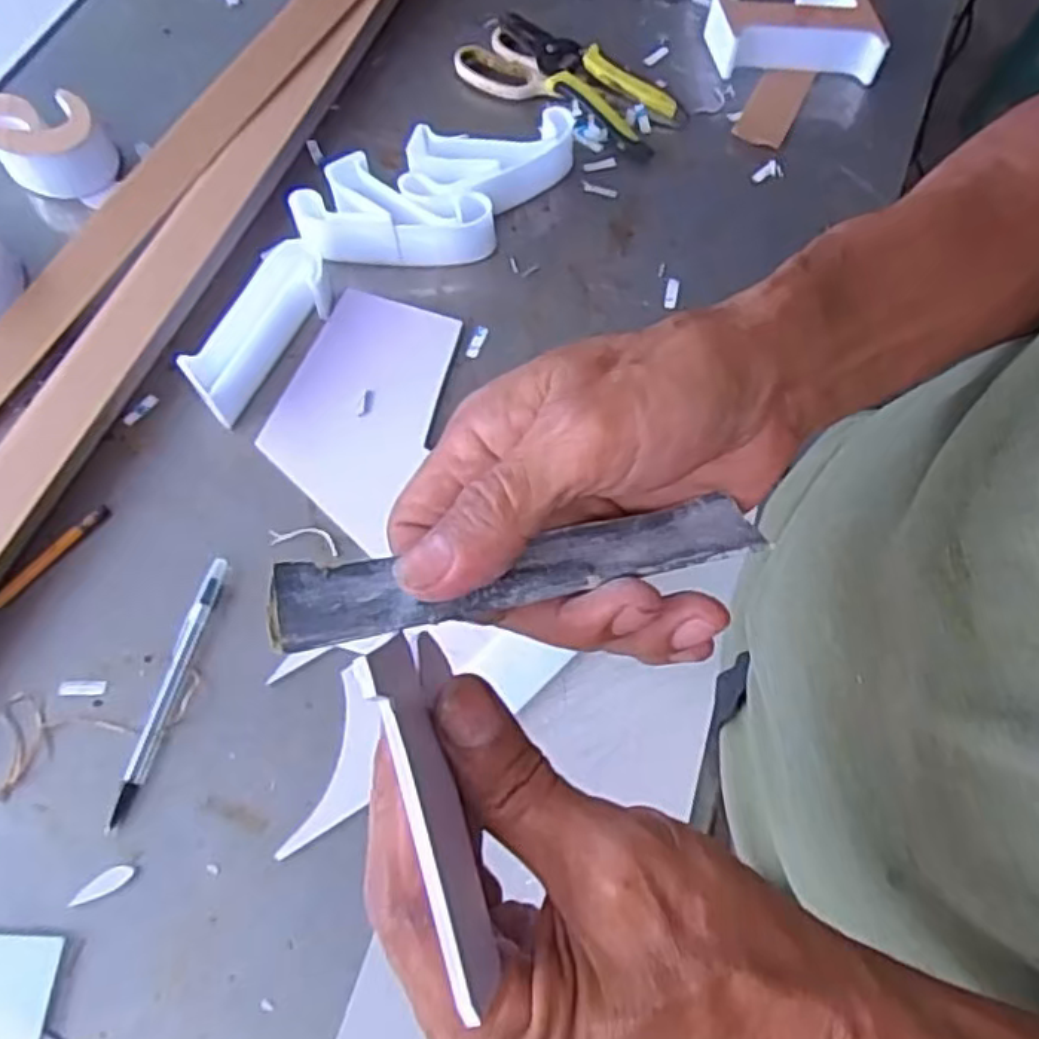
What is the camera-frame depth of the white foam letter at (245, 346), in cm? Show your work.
Edge pixels: (320, 258), (201, 400)
Physical size parallel to the image plane: about 12.2 cm
Size in the image = sqrt((320 - 201)^2 + (400 - 258)^2) = 185 px
Focal length: about 860 px
Depth = focal length * physical size / size in the image = 860 * 12.2 / 185 = 56.7 cm
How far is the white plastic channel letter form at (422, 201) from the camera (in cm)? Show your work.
Edge pixels: (288, 206), (574, 162)
Physical size parallel to the image plane: about 21.0 cm
Size in the image = sqrt((574 - 288)^2 + (206 - 162)^2) = 289 px
Depth = focal length * physical size / size in the image = 860 * 21.0 / 289 = 62.5 cm
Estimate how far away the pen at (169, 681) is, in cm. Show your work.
Edge pixels: (223, 559), (115, 829)
Physical size parallel to the image plane: about 16.4 cm
Size in the image = sqrt((223 - 115)^2 + (829 - 559)^2) = 291 px
Depth = focal length * physical size / size in the image = 860 * 16.4 / 291 = 48.5 cm
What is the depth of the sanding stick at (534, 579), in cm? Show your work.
Edge pixels: (269, 611), (761, 535)
Physical size parallel to the image plane: about 14.0 cm
Size in the image = sqrt((761 - 269)^2 + (611 - 535)^2) = 498 px
Depth = focal length * physical size / size in the image = 860 * 14.0 / 498 = 24.2 cm
